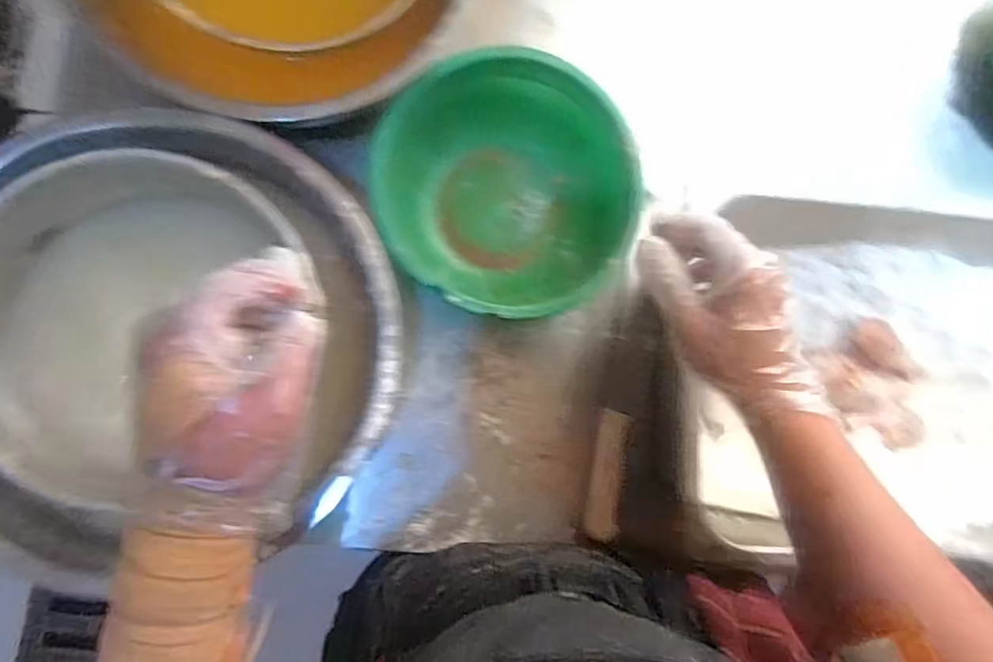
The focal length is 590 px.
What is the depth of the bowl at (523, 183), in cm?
59.5
